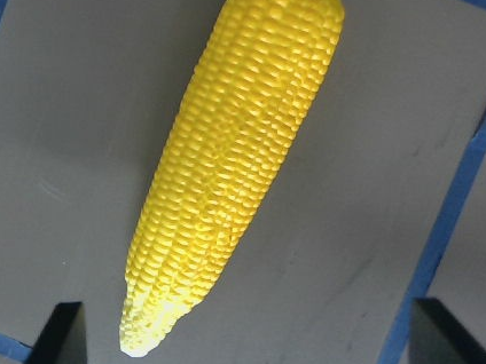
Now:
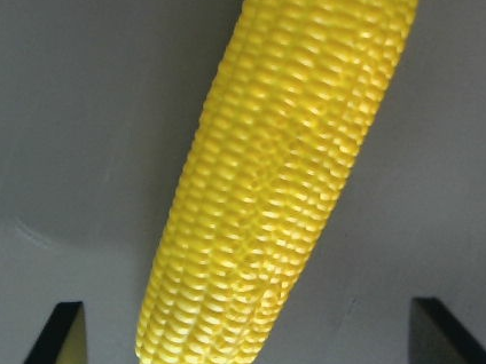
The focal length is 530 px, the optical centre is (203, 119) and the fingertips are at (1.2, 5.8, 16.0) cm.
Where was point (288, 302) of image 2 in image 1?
[239, 246]
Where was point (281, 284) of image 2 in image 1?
[231, 229]
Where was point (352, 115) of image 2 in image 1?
[286, 108]
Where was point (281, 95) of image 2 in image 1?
[235, 91]
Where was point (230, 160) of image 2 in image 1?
[198, 136]
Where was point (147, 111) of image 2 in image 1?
[141, 99]
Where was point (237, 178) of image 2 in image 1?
[201, 149]
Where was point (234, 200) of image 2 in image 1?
[199, 165]
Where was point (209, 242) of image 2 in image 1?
[180, 194]
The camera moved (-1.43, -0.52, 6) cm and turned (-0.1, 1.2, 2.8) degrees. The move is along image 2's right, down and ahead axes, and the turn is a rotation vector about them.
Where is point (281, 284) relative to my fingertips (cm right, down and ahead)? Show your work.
Same point in image 1: (231, 229)
Lens distortion: small
Corrected for the turn = (231, 229) rotated by (0.1, -1.2, -2.8) degrees = (225, 227)
Parallax in y = 227 − 284 = -57 px
Pixels from centre = 227 − 119 = 108 px
Depth = (focal length × move down − pixels from centre × move ahead) ÷ parallax = (530 × (-0.52) − 108 × 6) ÷ (-57) = (-275.6 − 648) ÷ (-57) = -923.6 ÷ (-57) = 16.2 cm
Right of the camera = (x − centre x) × depth ÷ focal length = (281 − 203) × 16.2 ÷ 530 = 2.4 cm
Down from the camera = (y − centre y) × depth ÷ focal length = (284 − 119) × 16.2 ÷ 530 = 5.0 cm
Offset = (right, down, depth) − fingertips = (2.4, 5.0, 16.2) − (1.2, 5.8, 16.0) = (1.2, -0.8, 0.2) cm
Would closing now pinch that exact spot? yes
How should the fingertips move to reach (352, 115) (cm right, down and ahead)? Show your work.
Same point in image 1: (286, 108)
Lens distortion: small
Corrected for the turn = (286, 108) rotated by (0.1, -1.2, -2.8) degrees = (274, 103)
Parallax in x = 274 − 352 = -78 px
Pixels from centre = 274 − 203 = 71 px
Depth = (focal length × move right − pixels from centre × move ahead) ÷ parallax = (530 × (-1.43) − 71 × 6) ÷ (-78) = (-757.9 − 426) ÷ (-78) = -1183.9 ÷ (-78) = 15.2 cm
Right of the camera = (x − centre x) × depth ÷ focal length = (352 − 203) × 15.2 ÷ 530 = 4.3 cm
Down from the camera = (y − centre y) × depth ÷ focal length = (115 − 119) × 15.2 ÷ 530 = -0.1 cm
Offset = (right, down, depth) − fingertips = (4.3, -0.1, 15.2) − (1.2, 5.8, 16.0) = (3.1, -5.9, -0.8) cm
Would closing now pinch that exact spot? no
